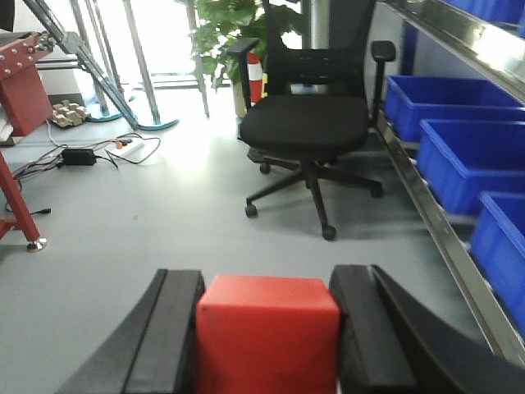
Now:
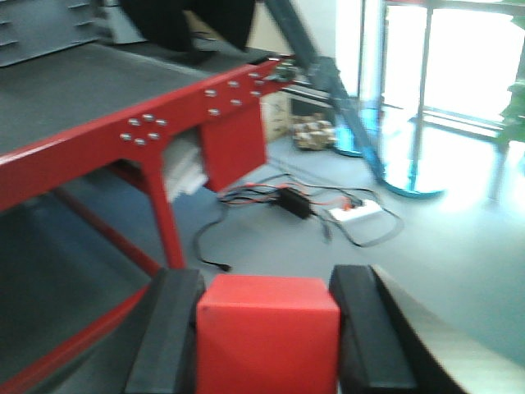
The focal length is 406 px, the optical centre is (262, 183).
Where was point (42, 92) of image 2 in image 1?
out of view
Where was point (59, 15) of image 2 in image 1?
out of view
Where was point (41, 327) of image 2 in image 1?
out of view
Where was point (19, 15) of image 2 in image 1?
out of view
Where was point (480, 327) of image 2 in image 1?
[373, 245]
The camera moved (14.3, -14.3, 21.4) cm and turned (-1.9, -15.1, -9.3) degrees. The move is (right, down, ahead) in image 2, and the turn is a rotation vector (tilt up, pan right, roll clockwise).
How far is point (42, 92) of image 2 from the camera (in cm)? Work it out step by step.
Match in image 1: out of view, so can't triangulate
Estimated depth ≈ 112.2 cm
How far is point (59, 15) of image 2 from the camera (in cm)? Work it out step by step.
Match in image 1: out of view, so can't triangulate
Estimated depth ≈ 143.2 cm
